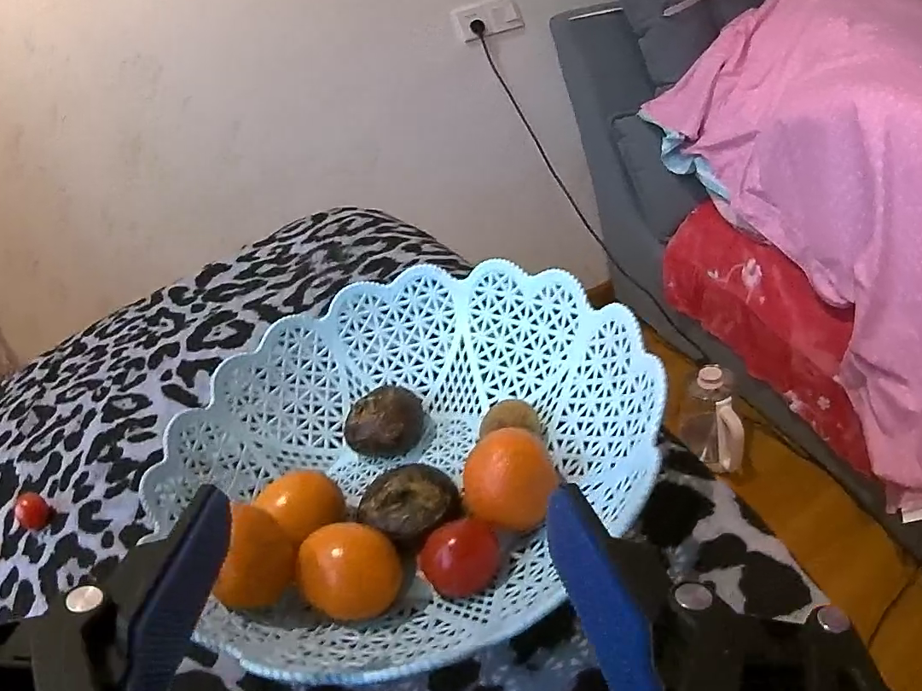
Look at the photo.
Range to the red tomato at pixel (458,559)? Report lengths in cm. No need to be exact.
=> About 17 cm
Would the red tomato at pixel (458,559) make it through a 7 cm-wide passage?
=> Yes
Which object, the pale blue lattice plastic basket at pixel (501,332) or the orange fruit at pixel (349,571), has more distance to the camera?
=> The pale blue lattice plastic basket
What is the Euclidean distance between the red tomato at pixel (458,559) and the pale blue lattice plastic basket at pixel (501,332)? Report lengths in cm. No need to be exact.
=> About 13 cm
